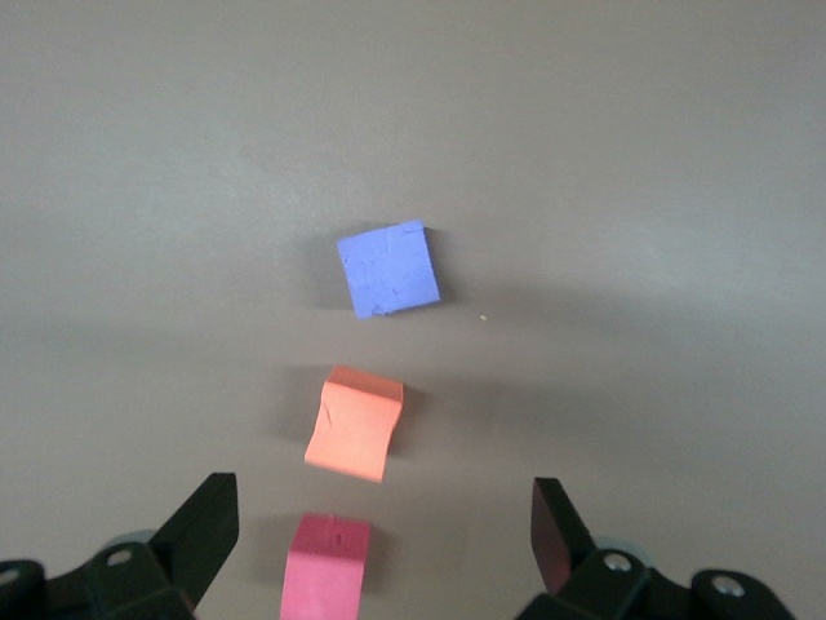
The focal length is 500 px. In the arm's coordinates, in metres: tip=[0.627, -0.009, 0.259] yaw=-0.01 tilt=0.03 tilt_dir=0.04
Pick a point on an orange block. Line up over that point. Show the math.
Orange block: pixel (355, 423)
Spot straight below the gripper: (395, 363)
Error right in the picture ≈ -0.029 m
Error up in the picture ≈ -0.034 m
Picture right, in the arm's axes = (cos(yaw), sin(yaw)) = (cos(-0.01), sin(-0.01)) = (1.000, -0.010)
Picture up, in the arm's axes = (-sin(yaw), cos(yaw)) = (0.010, 1.000)
Move = error right * picture right + error up * picture up = -0.029 * (1.000, -0.010) + (-0.034) * (0.010, 1.000) = (-0.029, -0.034) m
New position = tip + move = (0.627, -0.009) + (-0.029, -0.034) = (0.598, -0.043) m
Distance to move = sqrt((-0.029)^2 + (-0.034)^2) = 0.045 m
Already lined up (within 0.02 m)? 0.045 >= 0.02, so no
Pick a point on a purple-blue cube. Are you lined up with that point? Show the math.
Purple-blue cube: pixel (387, 268)
Spot straight below the gripper: (395, 363)
Error right in the picture ≈ -0.003 m
Error up in the picture ≈ 0.079 m
Picture right, in the arm's axes = (cos(yaw), sin(yaw)) = (cos(-0.01), sin(-0.01)) = (1.000, -0.010)
Picture up, in the arm's axes = (-sin(yaw), cos(yaw)) = (0.010, 1.000)
Move = error right * picture right + error up * picture up = -0.003 * (1.000, -0.010) + 0.079 * (0.010, 1.000) = (-0.002, 0.079) m
New position = tip + move = (0.627, -0.009) + (-0.002, 0.079) = (0.625, 0.070) m
Distance to move = sqrt((-0.002)^2 + 0.079^2) = 0.079 m
Lined up (within 0.02 m)? 0.079 >= 0.02, so no
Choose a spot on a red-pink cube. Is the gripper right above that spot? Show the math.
Red-pink cube: pixel (328, 568)
Spot straight below the gripper: (395, 363)
Error right in the picture ≈ -0.054 m
Error up in the picture ≈ -0.149 m
Picture right, in the arm's axes = (cos(yaw), sin(yaw)) = (cos(-0.01), sin(-0.01)) = (1.000, -0.010)
Picture up, in the arm's axes = (-sin(yaw), cos(yaw)) = (0.010, 1.000)
Move = error right * picture right + error up * picture up = -0.054 * (1.000, -0.010) + (-0.149) * (0.010, 1.000) = (-0.055, -0.148) m
New position = tip + move = (0.627, -0.009) + (-0.055, -0.148) = (0.572, -0.157) m
Distance to move = sqrt((-0.055)^2 + (-0.148)^2) = 0.158 m
Lined up (within 0.02 m)? 0.158 >= 0.02, so no
